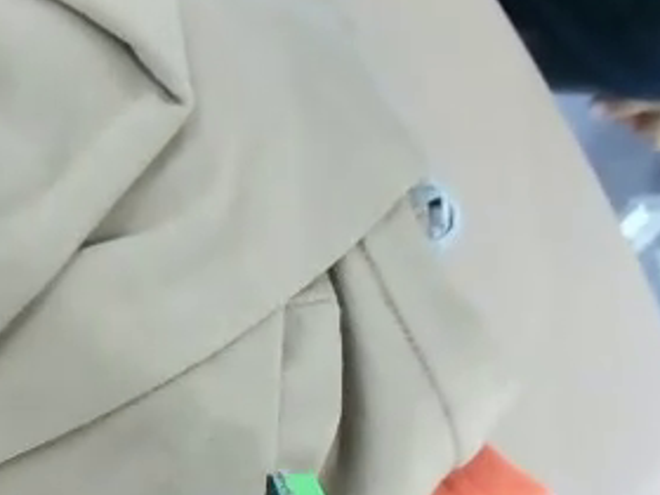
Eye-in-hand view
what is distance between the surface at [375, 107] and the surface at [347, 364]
6.0 centimetres
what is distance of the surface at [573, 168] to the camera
36.1 centimetres
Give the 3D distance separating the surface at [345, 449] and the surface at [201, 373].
3.7 centimetres
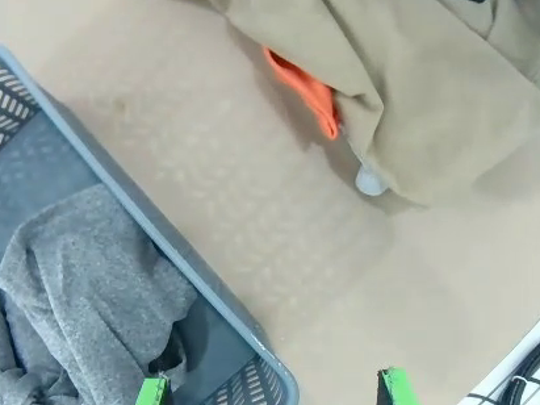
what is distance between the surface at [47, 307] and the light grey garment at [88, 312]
2.9 centimetres
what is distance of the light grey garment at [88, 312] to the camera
29.3 centimetres
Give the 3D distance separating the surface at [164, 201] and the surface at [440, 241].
23.9 centimetres
